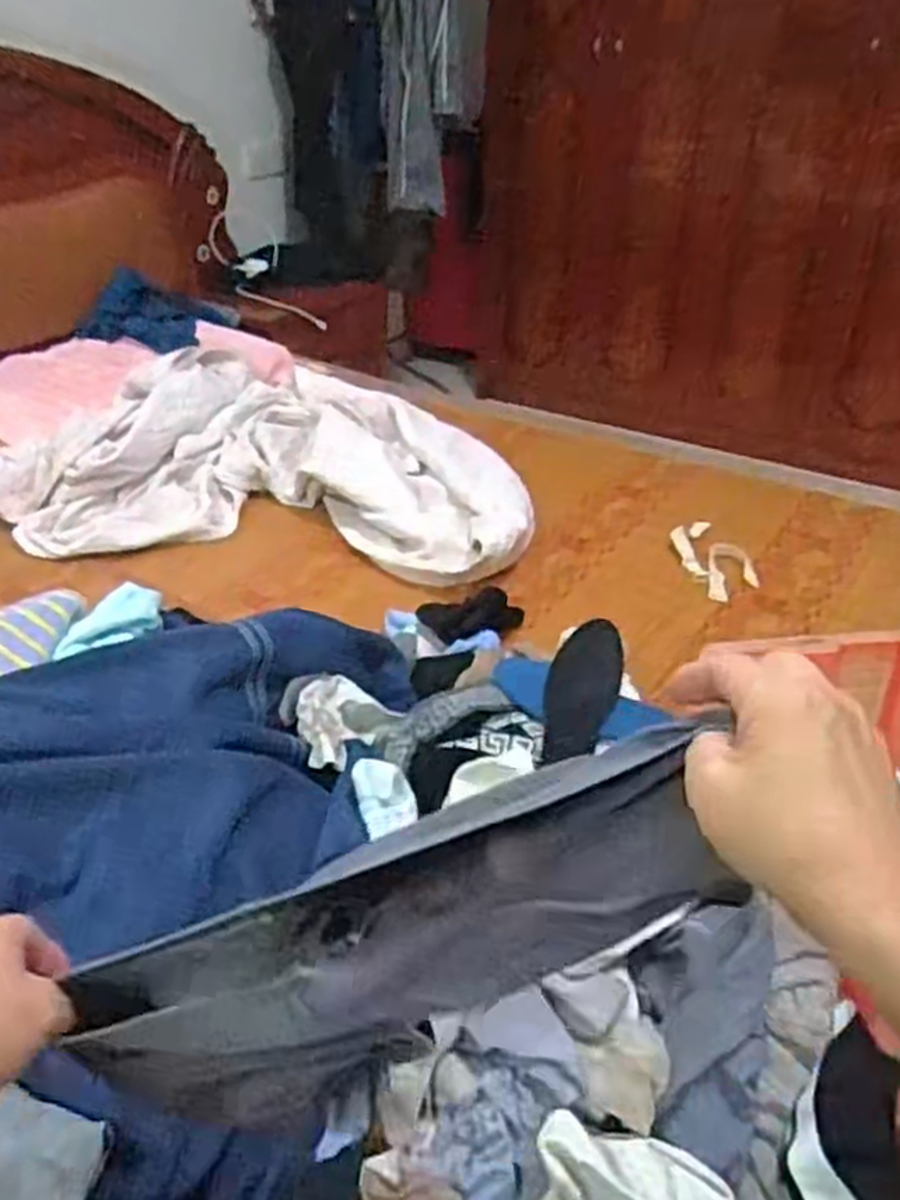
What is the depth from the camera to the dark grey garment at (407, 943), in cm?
44.0
